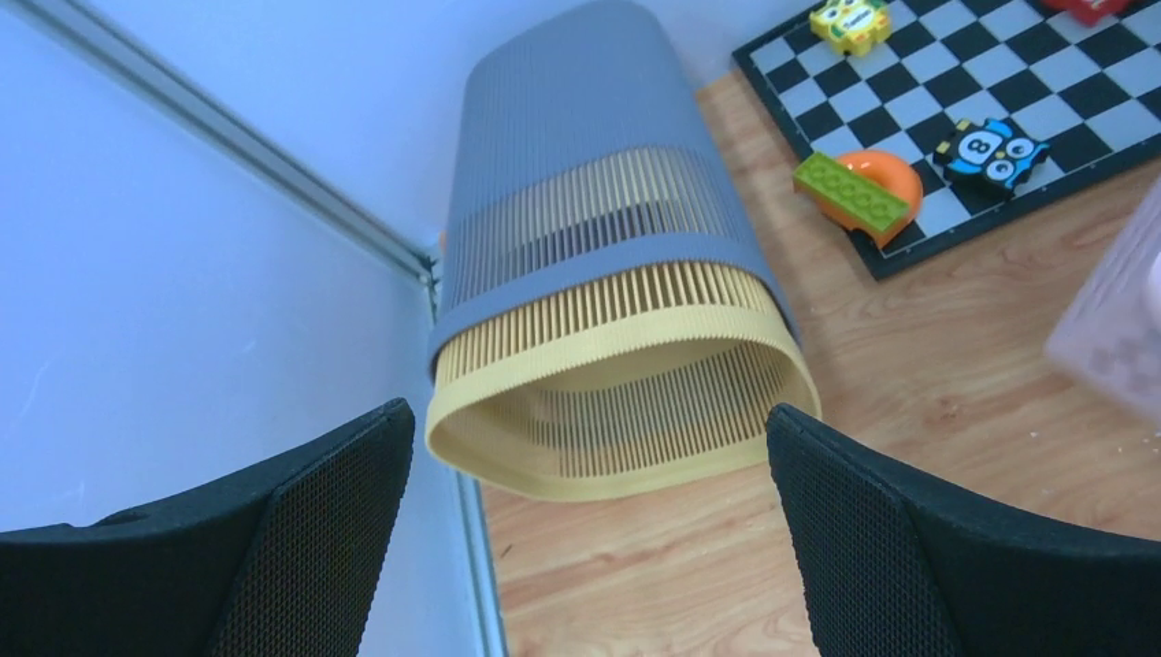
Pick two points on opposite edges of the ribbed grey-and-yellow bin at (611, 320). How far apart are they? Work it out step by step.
Physical span: about 40.4 cm
Edge pixels: (496, 51), (646, 490)
Span in pixels = sqrt((646 - 496)^2 + (490 - 51)^2) = 464 px
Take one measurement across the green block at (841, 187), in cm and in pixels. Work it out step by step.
Physical span: about 9.4 cm
Edge pixels: (803, 164), (896, 221)
Span in pixels = sqrt((896 - 803)^2 + (221 - 164)^2) = 109 px
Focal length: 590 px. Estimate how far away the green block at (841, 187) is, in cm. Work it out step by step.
Depth = focal length * physical span / span in pixels = 590 * 9.4 / 109 = 50.9 cm
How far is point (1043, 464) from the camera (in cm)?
41.0
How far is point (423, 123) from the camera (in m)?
0.62
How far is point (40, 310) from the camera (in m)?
0.35
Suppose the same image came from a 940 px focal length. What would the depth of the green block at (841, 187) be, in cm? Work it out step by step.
Depth = focal length * physical span / span in pixels = 940 * 9.4 / 109 = 81.1 cm
